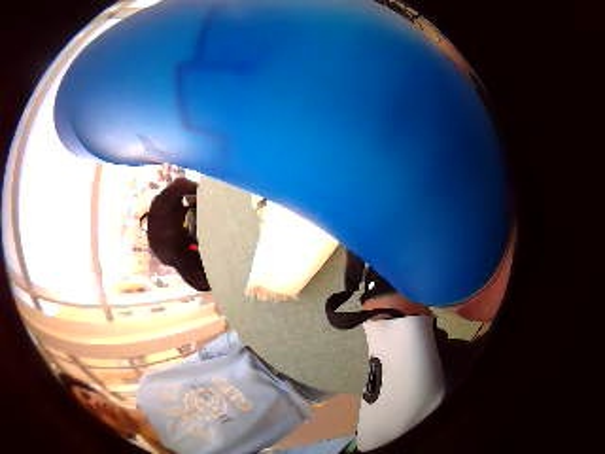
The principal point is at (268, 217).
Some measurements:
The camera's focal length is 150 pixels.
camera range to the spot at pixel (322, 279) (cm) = 21
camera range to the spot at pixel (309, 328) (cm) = 21
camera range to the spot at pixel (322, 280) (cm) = 21
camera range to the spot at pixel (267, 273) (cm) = 22
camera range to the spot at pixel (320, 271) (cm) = 21
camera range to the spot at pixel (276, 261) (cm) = 21
